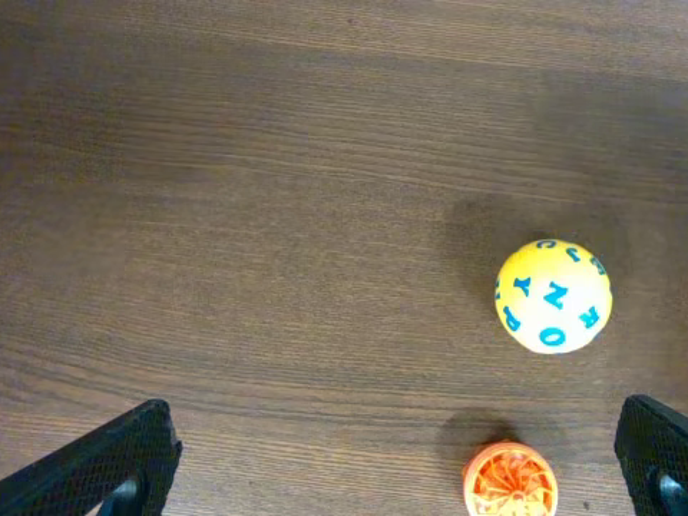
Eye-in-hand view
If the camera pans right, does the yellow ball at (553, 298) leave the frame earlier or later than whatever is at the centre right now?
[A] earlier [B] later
B
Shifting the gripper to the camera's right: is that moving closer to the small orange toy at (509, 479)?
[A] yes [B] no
A
